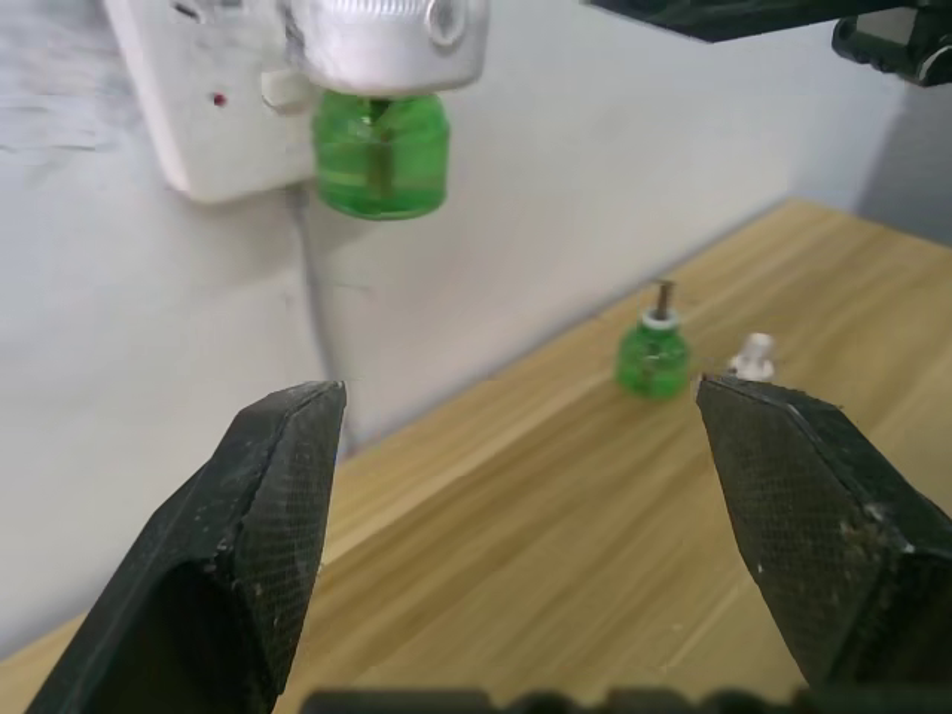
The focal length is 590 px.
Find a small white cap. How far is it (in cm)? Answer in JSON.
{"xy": [753, 354], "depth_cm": 35.8}
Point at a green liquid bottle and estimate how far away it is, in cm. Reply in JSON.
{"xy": [378, 152], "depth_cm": 16.3}
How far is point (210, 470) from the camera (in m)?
0.069
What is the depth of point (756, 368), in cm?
35.5
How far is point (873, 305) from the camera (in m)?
0.436
